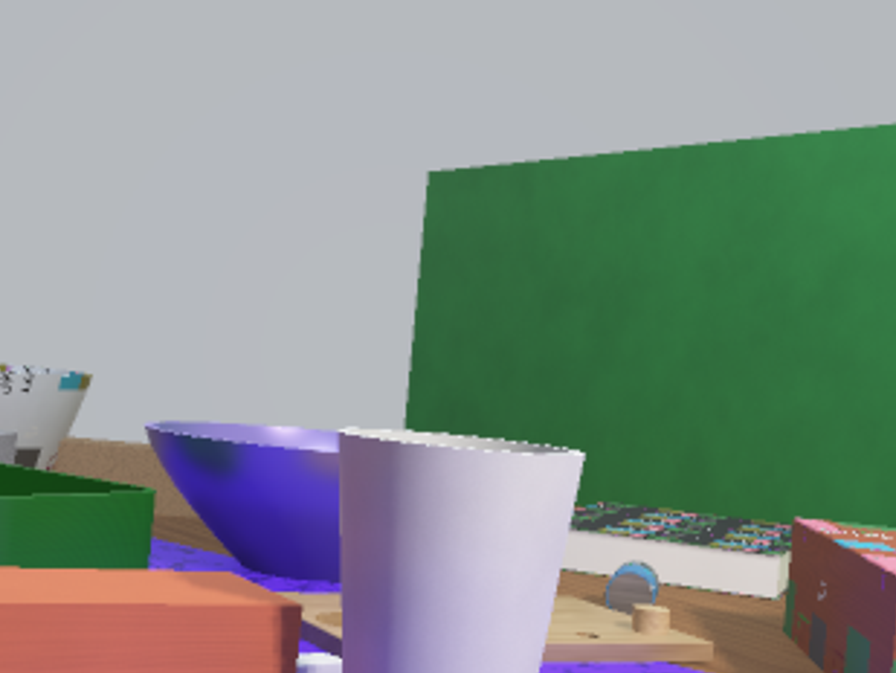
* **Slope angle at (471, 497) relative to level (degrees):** 83
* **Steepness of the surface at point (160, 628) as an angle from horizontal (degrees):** 90
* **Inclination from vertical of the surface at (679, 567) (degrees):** 1
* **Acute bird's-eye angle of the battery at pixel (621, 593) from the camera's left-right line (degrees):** 79
